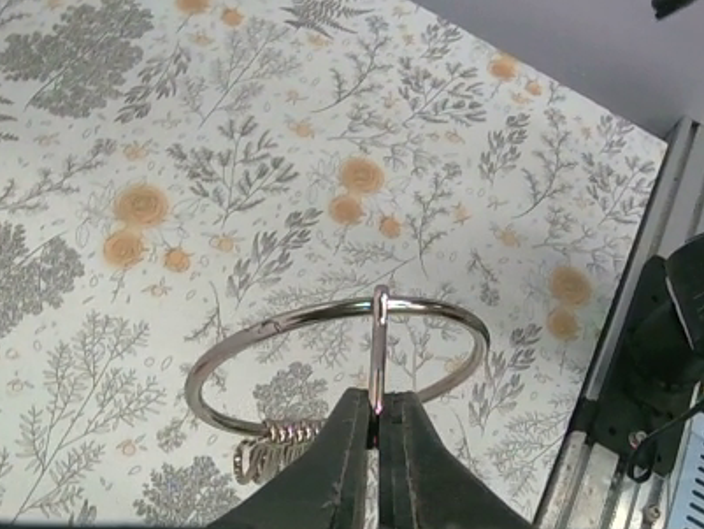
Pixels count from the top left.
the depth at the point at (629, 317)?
56.1 cm
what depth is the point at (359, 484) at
9.3 cm
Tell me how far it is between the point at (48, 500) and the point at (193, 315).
15.2 cm
